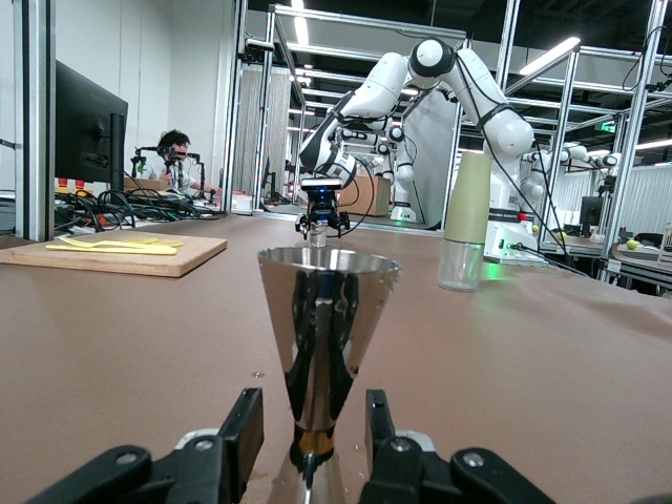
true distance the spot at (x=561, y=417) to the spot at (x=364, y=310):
24 cm
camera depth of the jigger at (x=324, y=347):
12 cm
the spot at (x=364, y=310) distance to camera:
12 cm
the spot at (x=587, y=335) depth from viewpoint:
50 cm
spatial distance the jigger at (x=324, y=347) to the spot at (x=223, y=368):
21 cm
